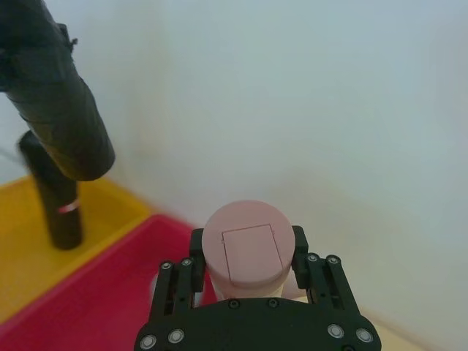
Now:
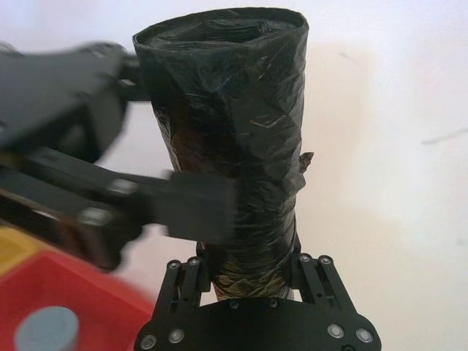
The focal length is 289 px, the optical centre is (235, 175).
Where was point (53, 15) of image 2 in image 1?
out of view
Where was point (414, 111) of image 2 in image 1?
out of view
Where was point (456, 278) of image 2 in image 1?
out of view
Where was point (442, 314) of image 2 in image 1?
out of view
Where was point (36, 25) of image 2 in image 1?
out of view
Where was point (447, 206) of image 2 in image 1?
out of view
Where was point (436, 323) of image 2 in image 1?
out of view
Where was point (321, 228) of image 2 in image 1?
out of view
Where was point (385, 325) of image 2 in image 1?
out of view
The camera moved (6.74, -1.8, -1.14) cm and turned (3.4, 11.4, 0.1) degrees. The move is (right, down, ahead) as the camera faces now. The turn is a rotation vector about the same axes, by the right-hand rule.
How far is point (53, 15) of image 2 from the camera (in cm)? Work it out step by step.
In image 1: out of view, so can't triangulate
Estimated depth ≈ 25.8 cm
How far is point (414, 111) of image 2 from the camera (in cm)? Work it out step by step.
In image 1: out of view, so can't triangulate
Estimated depth ≈ 18.5 cm
